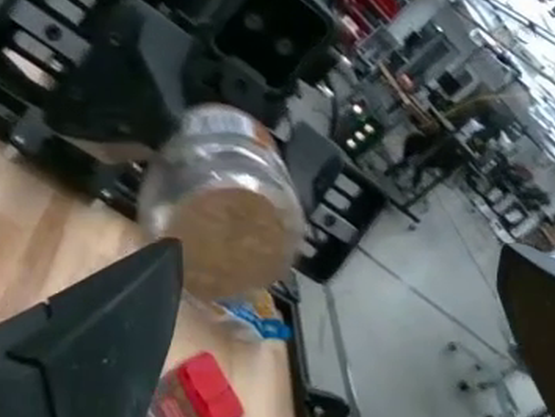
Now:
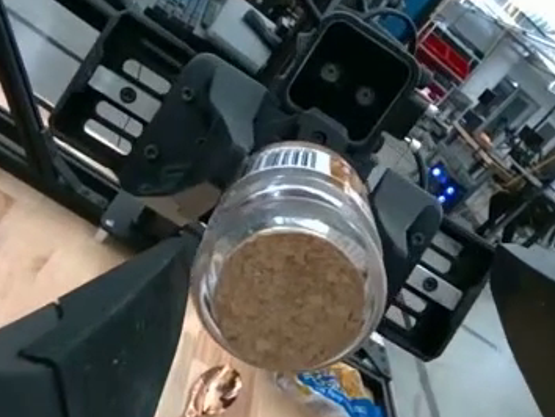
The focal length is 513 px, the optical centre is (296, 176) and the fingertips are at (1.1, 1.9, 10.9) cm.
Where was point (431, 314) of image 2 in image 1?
[328, 245]
